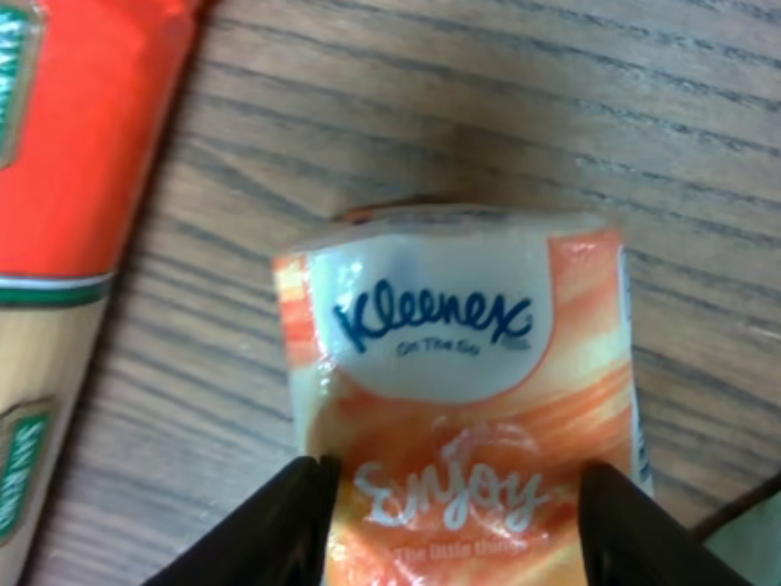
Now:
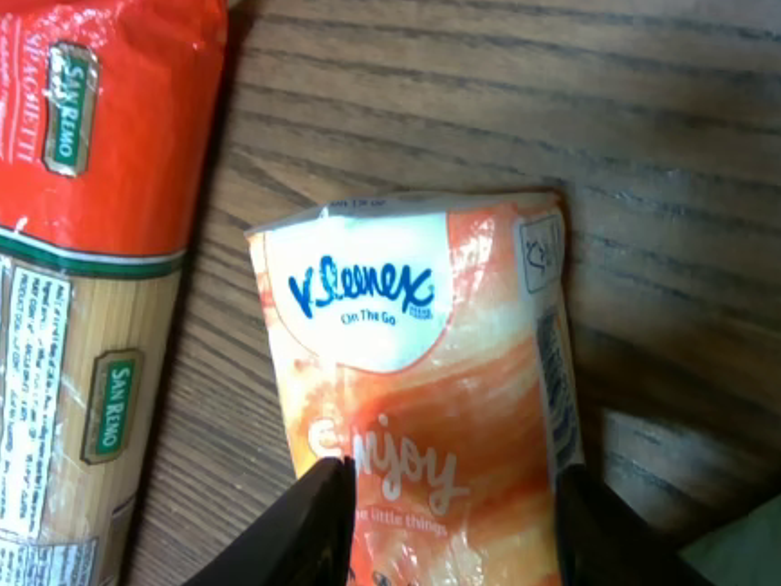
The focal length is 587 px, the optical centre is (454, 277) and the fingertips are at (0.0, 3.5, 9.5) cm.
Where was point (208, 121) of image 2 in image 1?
[166, 105]
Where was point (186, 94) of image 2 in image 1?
[154, 69]
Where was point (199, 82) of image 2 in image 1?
[167, 55]
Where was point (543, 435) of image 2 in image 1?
[629, 453]
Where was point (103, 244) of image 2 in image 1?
[28, 263]
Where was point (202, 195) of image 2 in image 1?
[146, 197]
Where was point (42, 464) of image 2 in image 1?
out of view
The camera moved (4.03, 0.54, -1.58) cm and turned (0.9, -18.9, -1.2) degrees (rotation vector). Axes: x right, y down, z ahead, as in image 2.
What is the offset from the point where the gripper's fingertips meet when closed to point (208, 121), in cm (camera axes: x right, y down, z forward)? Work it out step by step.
In image 1: (166, 105)
Lens distortion: small
With the camera's turn undone = (166, 105) rotated by (-0.9, 18.9, 1.2) degrees = (383, 127)
Disparity in x = 383 - 208 = 175 px
Pixels from centre = 383 - 454 = -71 px
Depth = (focal length * move right - pixels from centre * move ahead) / disparity = (587 * 4.03 - (-71) * (-1.58)) / 175 = (2365.61 - 112.18) / 175 = 2253.43 / 175 = 12.9 cm
Right of the camera = (x - centre x) * depth / focal length = (208 - 454) * 12.9 / 587 = -5.4 cm
Down from the camera = (y - centre y) * depth / focal length = (121 - 277) * 12.9 / 587 = -3.4 cm
Offset = (right, down, depth) - fingertips = (-5.4, -3.4, 12.9) - (0.0, 3.5, 9.5) = (-5.4, -6.9, 3.4) cm
Between the fingers? no
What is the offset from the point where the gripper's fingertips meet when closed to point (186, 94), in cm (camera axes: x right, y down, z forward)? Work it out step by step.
In image 1: (154, 69)
Lens distortion: small
With the camera's turn undone = (154, 69) rotated by (-0.9, 18.9, 1.2) degrees = (374, 96)
Disparity in x = 374 - 186 = 188 px
Pixels from centre = 374 - 454 = -80 px
Depth = (focal length * move right - pixels from centre * move ahead) / disparity = (587 * 4.03 - (-80) * (-1.58)) / 188 = (2365.61 - 126.4) / 188 = 2239.21 / 188 = 11.9 cm
Right of the camera = (x - centre x) * depth / focal length = (186 - 454) * 11.9 / 587 = -5.4 cm
Down from the camera = (y - centre y) * depth / focal length = (94 - 277) * 11.9 / 587 = -3.7 cm
Offset = (right, down, depth) - fingertips = (-5.4, -3.7, 11.9) - (0.0, 3.5, 9.5) = (-5.4, -7.2, 2.4) cm
Between the fingers? no
